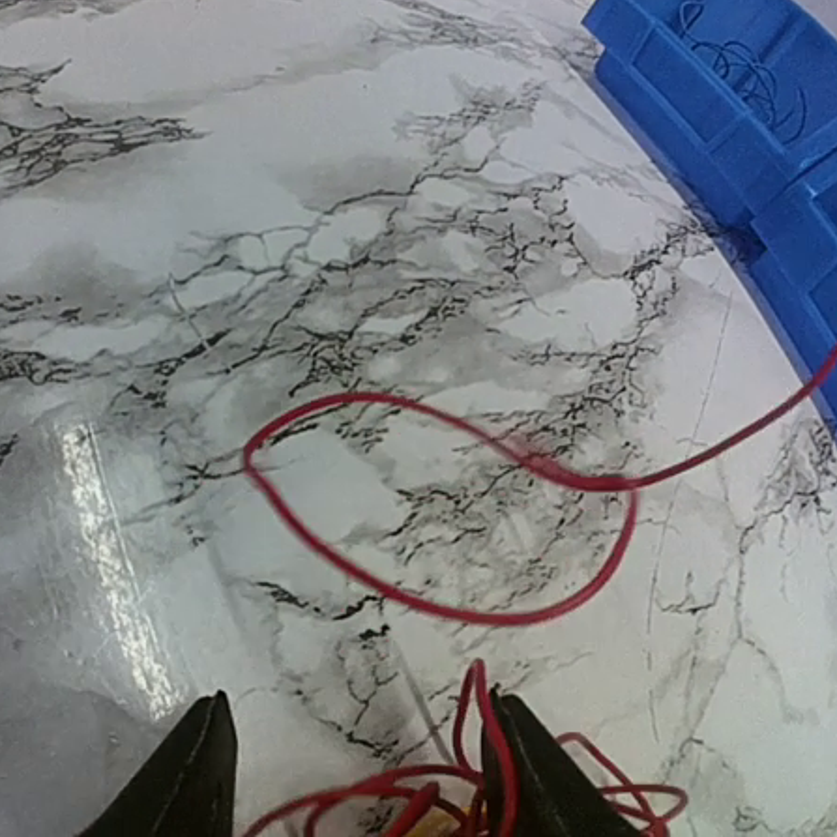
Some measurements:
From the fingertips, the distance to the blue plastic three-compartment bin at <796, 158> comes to 29 centimeters.
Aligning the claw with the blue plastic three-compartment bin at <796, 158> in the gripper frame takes 20 centimeters right and 9 centimeters up.
